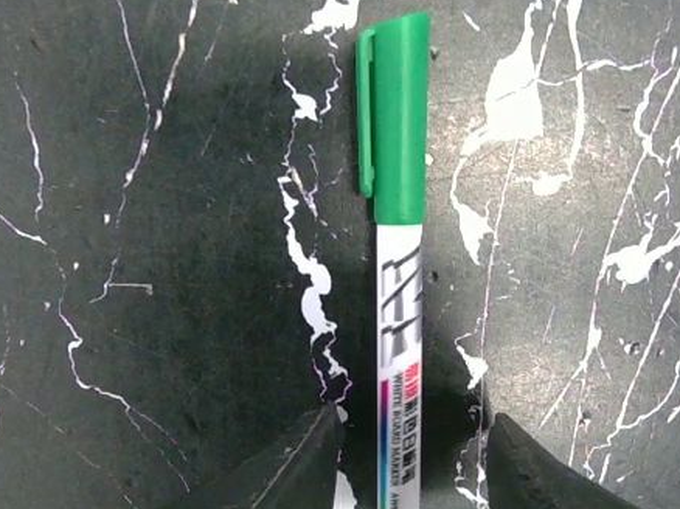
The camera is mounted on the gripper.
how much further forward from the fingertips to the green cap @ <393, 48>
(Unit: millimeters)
35 millimetres.

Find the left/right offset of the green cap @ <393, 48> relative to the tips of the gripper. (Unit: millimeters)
Left 3 millimetres.

